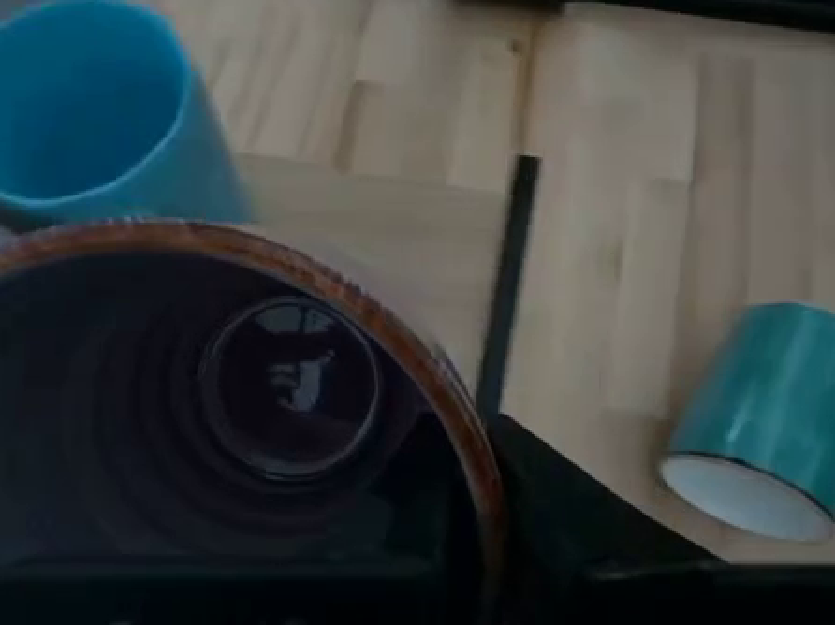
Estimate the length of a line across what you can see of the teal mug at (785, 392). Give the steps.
Physical size ~ 14.4 cm
Opposite edges: (737, 527), (816, 308)
Apparent size = sqrt((816 - 737)**2 + (527 - 308)**2) = 233 px
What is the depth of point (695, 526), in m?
0.393
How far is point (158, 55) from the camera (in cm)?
22.7
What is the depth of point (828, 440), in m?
0.319
